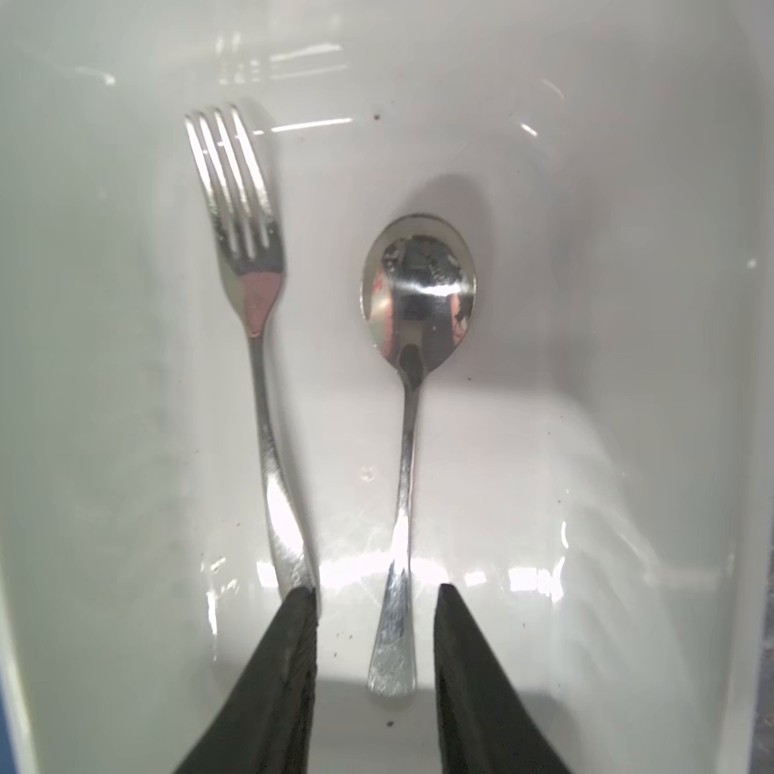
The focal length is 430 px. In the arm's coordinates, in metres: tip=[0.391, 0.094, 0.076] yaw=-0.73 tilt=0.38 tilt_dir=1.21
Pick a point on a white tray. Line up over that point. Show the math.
White tray: pixel (90, 291)
Going straight down, the gripper lands at: (394, 505)
Gap right in the image ≈ -0.085 m
Gap up in the image ≈ 0.068 m
Image right, in the arm's axes = (cos(yaw), sin(yaw)) = (cos(-0.73), sin(-0.73)) = (0.745, -0.667)
Image up, in the arm's axes = (-sin(yaw), cos(yaw)) = (0.667, 0.745)
Move = gap right × image right + gap up × image up = -0.085 × (0.745, -0.667) + 0.068 × (0.667, 0.745) = (-0.018, 0.107) m
Goal = tip + move = (0.391, 0.094) + (-0.018, 0.107) = (0.373, 0.201) m
Distance to move = √((-0.018)² + 0.107²) = 0.109 m
Lined up to begin with (within 0.02 m)? 0.109 ≥ 0.02, so no
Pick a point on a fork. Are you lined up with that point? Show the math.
Fork: pixel (237, 197)
Going straight down, the gripper lands at: (394, 505)
Gap right in the image ≈ -0.050 m
Gap up in the image ≈ 0.098 m
Image right, in the arm's axes = (cos(yaw), sin(yaw)) = (cos(-0.73), sin(-0.73)) = (0.745, -0.667)
Image up, in the arm's axes = (-sin(yaw), cos(yaw)) = (0.667, 0.745)
Move = gap right × image right + gap up × image up = -0.050 × (0.745, -0.667) + 0.098 × (0.667, 0.745) = (0.028, 0.106) m
Goal = tip + move = (0.391, 0.094) + (0.028, 0.106) = (0.419, 0.200) m
Distance to move = √(0.028² + 0.106²) = 0.110 m
Lined up (within 0.02 m)? 0.110 ≥ 0.02, so no
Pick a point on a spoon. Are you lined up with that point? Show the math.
Spoon: pixel (416, 294)
Going straight down, the gripper lands at: (394, 505)
Gap right in the image ≈ 0.008 m
Gap up in the image ≈ 0.068 m
Image right, in the arm's axes = (cos(yaw), sin(yaw)) = (cos(-0.73), sin(-0.73)) = (0.745, -0.667)
Image up, in the arm's axes = (-sin(yaw), cos(yaw)) = (0.667, 0.745)
Move = gap right × image right + gap up × image up = 0.008 × (0.745, -0.667) + 0.068 × (0.667, 0.745) = (0.051, 0.045) m
Goal = tip + move = (0.391, 0.094) + (0.051, 0.045) = (0.442, 0.139) m
Distance to move = √(0.051² + 0.045²) = 0.068 m
Lined up (within 0.02 m)? 0.068 ≥ 0.02, so no
